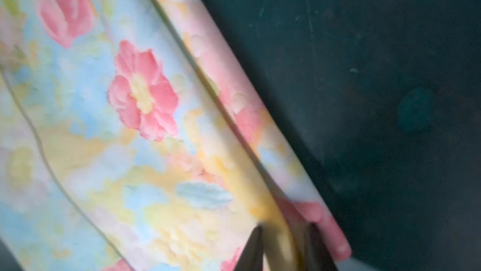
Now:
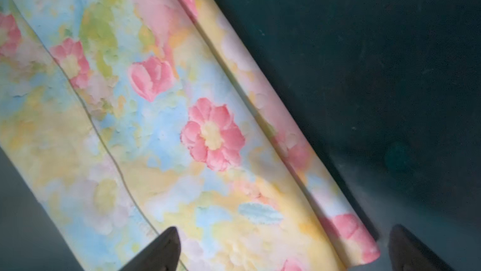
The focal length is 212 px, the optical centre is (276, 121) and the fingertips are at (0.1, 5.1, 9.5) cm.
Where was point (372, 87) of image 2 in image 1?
[381, 4]
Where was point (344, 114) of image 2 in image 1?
[339, 50]
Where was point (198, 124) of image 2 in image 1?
[127, 80]
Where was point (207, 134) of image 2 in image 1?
[137, 93]
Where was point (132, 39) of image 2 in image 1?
out of view
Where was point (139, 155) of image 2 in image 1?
[61, 118]
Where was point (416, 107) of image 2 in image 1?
[450, 30]
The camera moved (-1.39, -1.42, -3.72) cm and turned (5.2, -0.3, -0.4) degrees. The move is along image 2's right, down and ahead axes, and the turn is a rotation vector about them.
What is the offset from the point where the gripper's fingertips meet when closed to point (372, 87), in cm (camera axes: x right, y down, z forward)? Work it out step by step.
Match in image 1: (381, 4)
Lens distortion: small
Without the rotation = (381, 4) rotated by (-5.2, 0.3, 0.4) degrees = (378, 28)
Disparity in y = 28 - 87 = -59 px
Pixels from centre = 28 - 121 = -93 px
Depth = (focal length * move down - pixels from centre * move ahead) / disparity = (212 * (-1.42) - (-93) * (-3.72)) / (-59) = (-301.04 - 345.96) / (-59) = -647 / (-59) = 11.0 cm
Right of the camera ≈ 5.0 cm
Down from the camera ≈ -1.6 cm
From the fingertips = (right, down, depth) - fingertips = (5.0, -1.6, 11.0) - (0.1, 5.1, 9.5) = (4.9, -6.7, 1.5) cm
Between the fingers? no
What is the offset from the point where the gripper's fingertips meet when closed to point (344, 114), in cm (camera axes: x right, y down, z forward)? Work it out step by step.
Match in image 1: (339, 50)
Lens distortion: small
Without the rotation = (339, 50) rotated by (-5.2, 0.3, 0.4) degrees = (339, 71)
Disparity in y = 71 - 114 = -43 px
Pixels from centre = 71 - 121 = -50 px
Depth = (focal length * move down - pixels from centre * move ahead) / disparity = (212 * (-1.42) - (-50) * (-3.72)) / (-43) = (-301.04 - 186) / (-43) = -487.04 / (-43) = 11.3 cm
Right of the camera = (x - centre x) * depth / focal length = (344 - 276) * 11.3 / 212 = 3.6 cm
Down from the camera = (y - centre y) * depth / focal length = (114 - 121) * 11.3 / 212 = -0.4 cm
From the fingertips = (right, down, depth) - fingertips = (3.6, -0.4, 11.3) - (0.1, 5.1, 9.5) = (3.5, -5.5, 1.8) cm
Between the fingers? no
